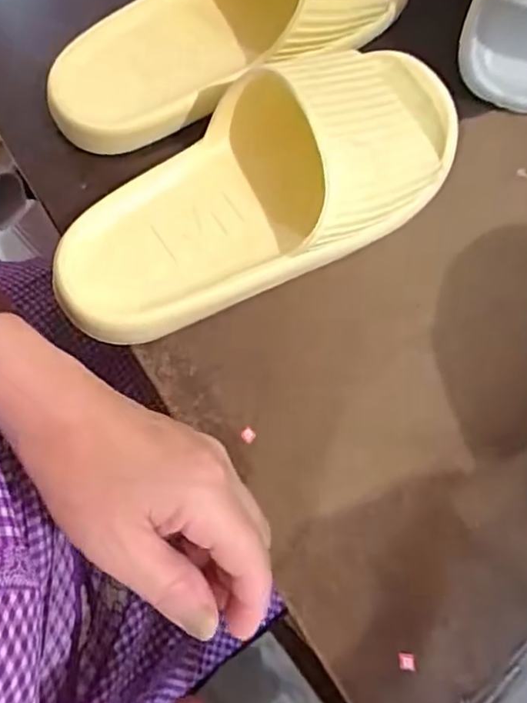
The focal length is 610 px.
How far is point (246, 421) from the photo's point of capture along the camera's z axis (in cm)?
32.0

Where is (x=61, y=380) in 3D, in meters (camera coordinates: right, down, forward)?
(-0.086, 0.011, 0.250)

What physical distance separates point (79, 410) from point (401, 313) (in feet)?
0.619

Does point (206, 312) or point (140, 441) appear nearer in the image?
point (140, 441)

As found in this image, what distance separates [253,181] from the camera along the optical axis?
1.100 feet

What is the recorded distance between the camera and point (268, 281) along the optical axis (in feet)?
1.083

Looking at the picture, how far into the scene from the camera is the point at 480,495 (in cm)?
32.9

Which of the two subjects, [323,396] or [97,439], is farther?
[323,396]

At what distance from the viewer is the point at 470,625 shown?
312 mm

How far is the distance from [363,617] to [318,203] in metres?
0.197

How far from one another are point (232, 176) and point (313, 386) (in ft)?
0.404

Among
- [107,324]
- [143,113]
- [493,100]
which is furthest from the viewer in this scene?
[493,100]

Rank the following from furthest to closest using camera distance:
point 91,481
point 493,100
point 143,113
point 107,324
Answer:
point 493,100 → point 143,113 → point 107,324 → point 91,481

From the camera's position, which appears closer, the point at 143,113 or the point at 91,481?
the point at 91,481

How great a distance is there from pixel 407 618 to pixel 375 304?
15.4cm

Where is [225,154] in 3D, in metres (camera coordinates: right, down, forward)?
(-0.022, -0.112, 0.338)

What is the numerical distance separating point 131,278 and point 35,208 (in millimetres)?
573

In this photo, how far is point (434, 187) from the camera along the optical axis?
0.352 metres

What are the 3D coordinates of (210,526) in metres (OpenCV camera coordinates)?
(-0.022, 0.065, 0.240)

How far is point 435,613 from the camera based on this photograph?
31.1 cm

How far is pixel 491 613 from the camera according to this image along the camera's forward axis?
315 millimetres

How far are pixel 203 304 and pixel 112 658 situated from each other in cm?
25.4

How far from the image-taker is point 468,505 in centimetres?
32.7
